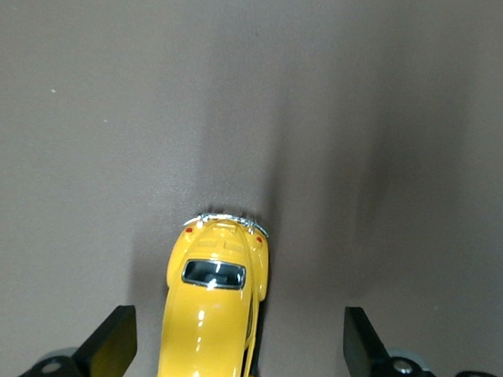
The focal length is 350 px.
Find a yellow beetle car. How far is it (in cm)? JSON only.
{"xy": [217, 273], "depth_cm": 14.5}
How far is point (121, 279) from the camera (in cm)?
17.8
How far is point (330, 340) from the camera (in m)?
0.178
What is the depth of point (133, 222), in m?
0.179
